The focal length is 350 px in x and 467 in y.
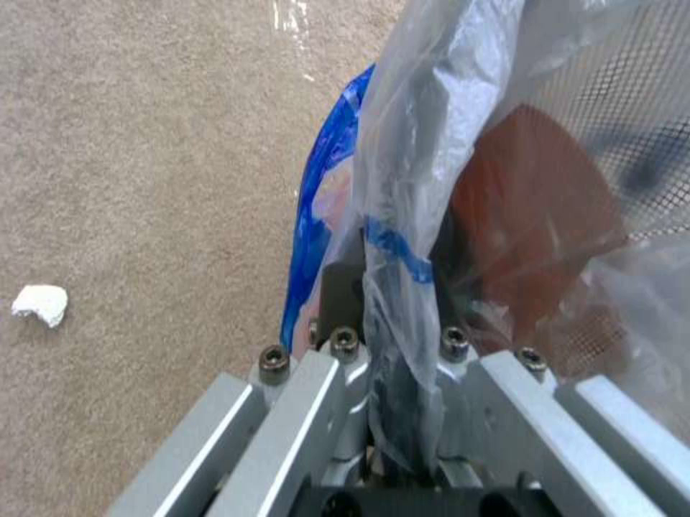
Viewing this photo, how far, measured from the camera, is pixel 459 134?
0.312 feet

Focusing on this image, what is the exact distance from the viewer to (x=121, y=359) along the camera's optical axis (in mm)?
305

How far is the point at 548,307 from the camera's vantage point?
0.200m

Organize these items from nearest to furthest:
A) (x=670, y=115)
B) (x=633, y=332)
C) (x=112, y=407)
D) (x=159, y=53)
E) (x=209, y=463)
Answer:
(x=209, y=463)
(x=670, y=115)
(x=633, y=332)
(x=112, y=407)
(x=159, y=53)

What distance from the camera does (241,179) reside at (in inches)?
13.73

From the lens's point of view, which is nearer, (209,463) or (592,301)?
(209,463)

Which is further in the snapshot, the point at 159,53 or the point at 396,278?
the point at 159,53

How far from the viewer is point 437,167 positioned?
9.5 centimetres

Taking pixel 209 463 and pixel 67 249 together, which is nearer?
pixel 209 463

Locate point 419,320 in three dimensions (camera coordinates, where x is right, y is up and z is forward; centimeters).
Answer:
(2.0, -1.3, 9.6)

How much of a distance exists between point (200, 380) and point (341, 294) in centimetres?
25.0

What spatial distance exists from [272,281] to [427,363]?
26.0 centimetres

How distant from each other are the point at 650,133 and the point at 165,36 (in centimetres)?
40.6

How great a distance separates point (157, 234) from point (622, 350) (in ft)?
1.173

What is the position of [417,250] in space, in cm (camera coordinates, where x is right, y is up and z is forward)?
(2.0, 0.1, 9.7)

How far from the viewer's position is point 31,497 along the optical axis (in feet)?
0.910

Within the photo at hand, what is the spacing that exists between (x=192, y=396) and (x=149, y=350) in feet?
0.163

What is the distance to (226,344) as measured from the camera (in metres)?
0.320

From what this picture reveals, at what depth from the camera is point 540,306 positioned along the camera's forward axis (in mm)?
201

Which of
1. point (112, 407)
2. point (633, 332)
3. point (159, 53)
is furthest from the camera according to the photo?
point (159, 53)

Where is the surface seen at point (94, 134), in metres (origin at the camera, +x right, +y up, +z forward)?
(-0.243, 0.088, 0.334)

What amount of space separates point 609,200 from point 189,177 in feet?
1.092

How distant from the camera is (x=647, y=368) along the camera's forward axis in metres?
0.172
